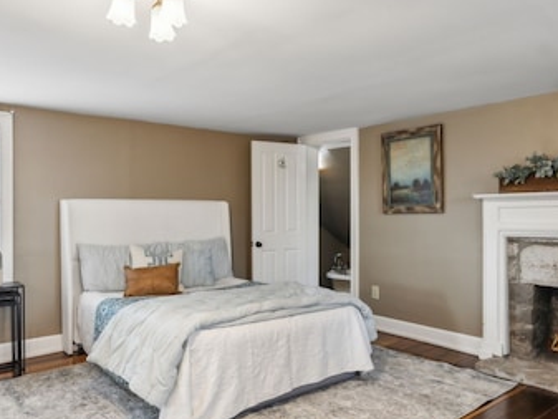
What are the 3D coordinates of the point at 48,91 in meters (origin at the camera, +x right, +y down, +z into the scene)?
(-1.77, -0.89, 3.68)

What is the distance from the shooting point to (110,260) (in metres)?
4.20

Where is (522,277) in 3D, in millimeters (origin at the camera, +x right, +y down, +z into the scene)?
(2023, 574, 3921)

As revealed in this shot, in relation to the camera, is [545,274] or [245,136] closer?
[545,274]

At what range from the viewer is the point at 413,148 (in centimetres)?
472

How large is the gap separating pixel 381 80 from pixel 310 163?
231 cm

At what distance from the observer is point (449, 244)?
4439 millimetres

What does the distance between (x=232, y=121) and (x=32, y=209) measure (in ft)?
6.72

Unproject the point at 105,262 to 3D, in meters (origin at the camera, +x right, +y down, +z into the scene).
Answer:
(-1.55, 0.48, 4.18)

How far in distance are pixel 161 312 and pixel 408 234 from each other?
8.89 feet

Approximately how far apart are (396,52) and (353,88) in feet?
2.66

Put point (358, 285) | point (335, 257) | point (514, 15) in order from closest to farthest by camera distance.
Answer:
point (514, 15) → point (358, 285) → point (335, 257)

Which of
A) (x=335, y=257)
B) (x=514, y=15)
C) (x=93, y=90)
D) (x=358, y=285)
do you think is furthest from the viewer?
(x=335, y=257)

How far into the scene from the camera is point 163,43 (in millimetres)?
2729

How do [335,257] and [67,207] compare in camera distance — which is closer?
[67,207]

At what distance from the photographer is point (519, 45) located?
2.78 metres

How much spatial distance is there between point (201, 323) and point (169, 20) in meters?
1.67

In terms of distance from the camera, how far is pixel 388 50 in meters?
2.87

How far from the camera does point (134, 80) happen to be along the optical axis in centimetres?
340

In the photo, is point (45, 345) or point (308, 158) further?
point (308, 158)

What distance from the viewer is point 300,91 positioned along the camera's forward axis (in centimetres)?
378

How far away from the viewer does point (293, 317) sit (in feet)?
10.5

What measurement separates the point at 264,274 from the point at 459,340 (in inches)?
85.3
